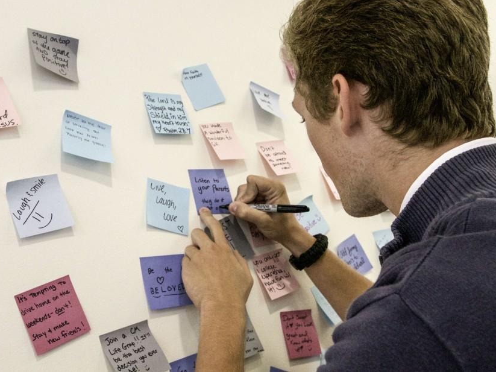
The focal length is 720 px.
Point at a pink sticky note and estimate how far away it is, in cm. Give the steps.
Position in the image: (52, 314)
Edges: (48, 282), (55, 346)
Apparent span = sqrt((55 - 48)^2 + (346 - 282)^2) = 64 px
True span ≈ 7.7 cm
Distance from the camera = focal length * true span / apparent span = 720 * 7.7 / 64 = 86.6 cm
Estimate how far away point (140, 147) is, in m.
0.976
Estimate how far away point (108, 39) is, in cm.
98.4
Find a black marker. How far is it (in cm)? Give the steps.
Position in the image: (276, 208)
Edges: (218, 206), (310, 210)
Apparent span = sqrt((310 - 218)^2 + (210 - 206)^2) = 92 px
True span ≈ 13.0 cm
Distance from the camera = focal length * true span / apparent span = 720 * 13.0 / 92 = 101.7 cm
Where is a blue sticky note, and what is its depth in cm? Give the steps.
Position in the image: (167, 207)
Edges: (150, 178), (182, 234)
Apparent span = sqrt((182 - 150)^2 + (234 - 178)^2) = 64 px
True span ≈ 8.9 cm
Distance from the camera = focal length * true span / apparent span = 720 * 8.9 / 64 = 100.1 cm
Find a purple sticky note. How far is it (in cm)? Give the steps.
Position in the image: (164, 281)
Edges: (155, 256), (172, 307)
Apparent span = sqrt((172 - 155)^2 + (307 - 256)^2) = 54 px
True span ≈ 7.0 cm
Distance from the camera = focal length * true span / apparent span = 720 * 7.0 / 54 = 93.3 cm
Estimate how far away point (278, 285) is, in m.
1.064
